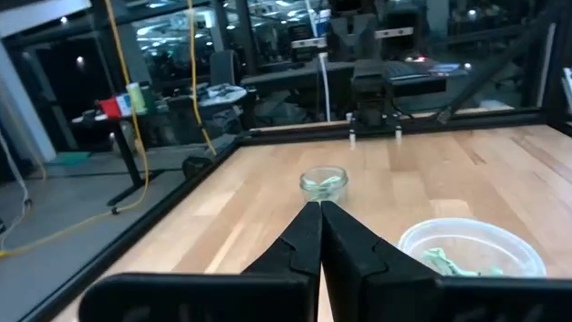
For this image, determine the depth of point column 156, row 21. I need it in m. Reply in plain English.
The camera sees point column 156, row 21 at a depth of 3.61 meters.
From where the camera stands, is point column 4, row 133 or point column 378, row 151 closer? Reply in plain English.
Of point column 4, row 133 and point column 378, row 151, the one in front from the camera's view is point column 378, row 151.
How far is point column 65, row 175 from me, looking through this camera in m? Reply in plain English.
Point column 65, row 175 appears at a camera distance of 3.90 meters.
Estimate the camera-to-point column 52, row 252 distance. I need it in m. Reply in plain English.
The camera is separated from point column 52, row 252 by 2.16 meters.
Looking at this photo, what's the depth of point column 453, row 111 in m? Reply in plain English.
The range from the camera to point column 453, row 111 is 0.67 meters.
